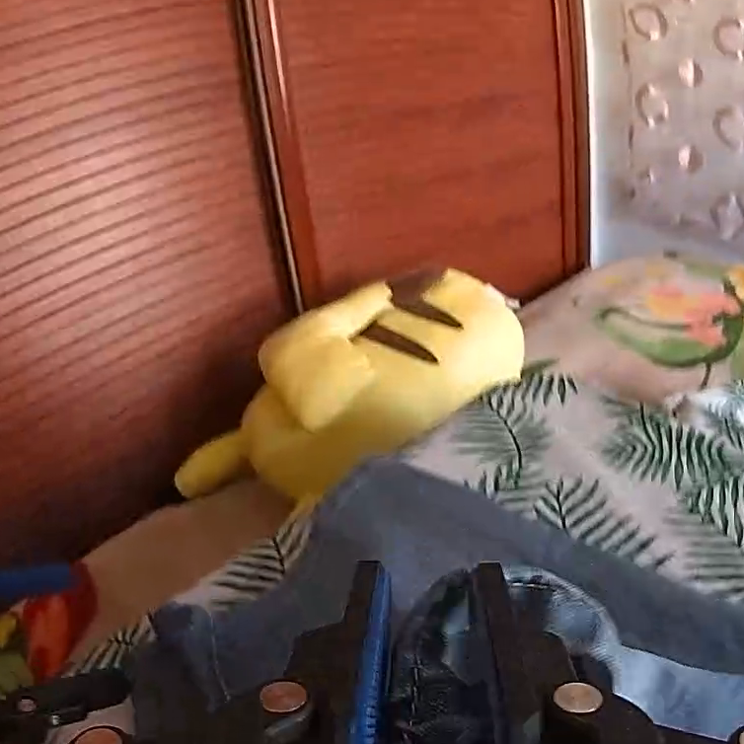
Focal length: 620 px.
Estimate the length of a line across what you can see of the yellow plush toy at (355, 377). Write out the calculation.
Real size ≈ 49.1 cm
Opposite edges: (176, 482), (501, 294)
Size in pixels = sqrt((501 - 176)^2 + (482 - 294)^2) = 375 px
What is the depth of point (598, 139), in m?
2.036
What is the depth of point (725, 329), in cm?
100.9
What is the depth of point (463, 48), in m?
0.907
